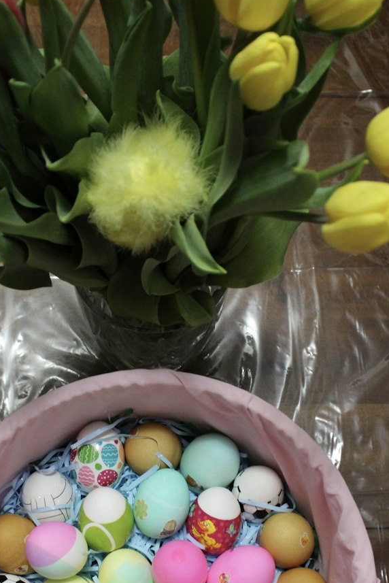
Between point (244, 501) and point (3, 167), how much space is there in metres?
0.36

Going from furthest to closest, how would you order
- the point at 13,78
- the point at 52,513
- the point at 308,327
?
the point at 308,327, the point at 52,513, the point at 13,78

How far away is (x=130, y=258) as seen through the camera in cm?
49

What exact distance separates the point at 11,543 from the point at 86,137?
0.35m

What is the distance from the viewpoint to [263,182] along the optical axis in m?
0.40

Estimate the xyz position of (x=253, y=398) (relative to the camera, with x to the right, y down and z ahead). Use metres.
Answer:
(0.05, 0.08, 0.59)

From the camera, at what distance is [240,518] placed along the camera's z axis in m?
0.64

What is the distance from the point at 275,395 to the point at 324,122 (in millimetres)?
302

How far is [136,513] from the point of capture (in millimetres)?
630

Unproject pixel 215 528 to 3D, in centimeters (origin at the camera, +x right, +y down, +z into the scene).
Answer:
(2, 20, 62)

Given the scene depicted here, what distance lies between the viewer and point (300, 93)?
44 cm

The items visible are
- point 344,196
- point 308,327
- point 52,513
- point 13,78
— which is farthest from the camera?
point 308,327

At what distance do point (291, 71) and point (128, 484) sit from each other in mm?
414

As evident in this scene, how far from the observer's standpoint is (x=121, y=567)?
1.98 ft

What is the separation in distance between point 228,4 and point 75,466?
1.35 feet

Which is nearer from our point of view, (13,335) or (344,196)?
(344,196)

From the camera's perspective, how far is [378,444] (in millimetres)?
711

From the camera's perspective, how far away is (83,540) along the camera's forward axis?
60 cm

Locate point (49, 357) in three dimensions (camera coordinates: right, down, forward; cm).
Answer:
(-14, 6, 72)

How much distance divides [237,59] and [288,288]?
42 cm

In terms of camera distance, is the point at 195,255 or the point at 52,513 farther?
the point at 52,513

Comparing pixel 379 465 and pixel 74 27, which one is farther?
pixel 379 465

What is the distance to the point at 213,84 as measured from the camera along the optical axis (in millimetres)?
427
